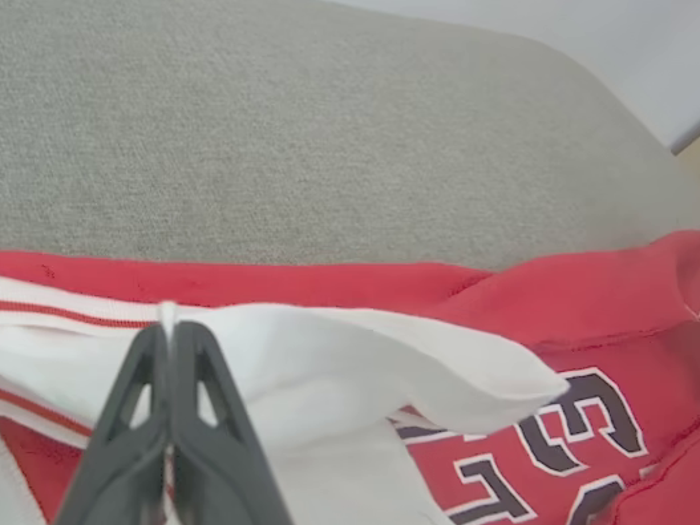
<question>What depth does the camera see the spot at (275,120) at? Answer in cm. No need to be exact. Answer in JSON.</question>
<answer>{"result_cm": 33}</answer>
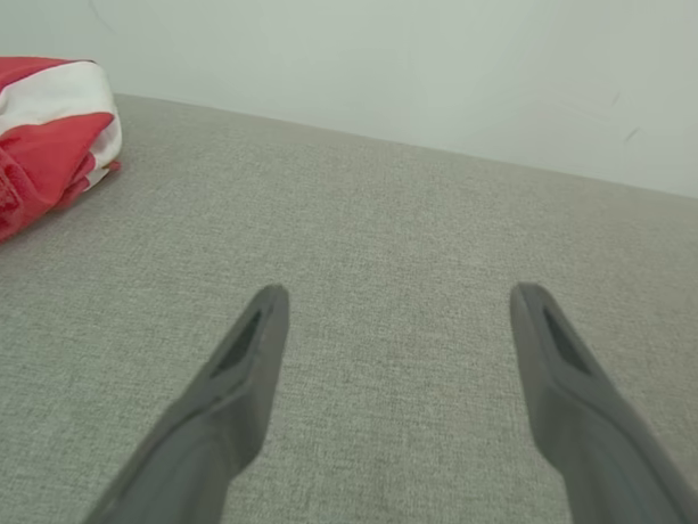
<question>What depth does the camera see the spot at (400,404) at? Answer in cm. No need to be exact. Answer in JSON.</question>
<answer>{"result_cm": 23}</answer>
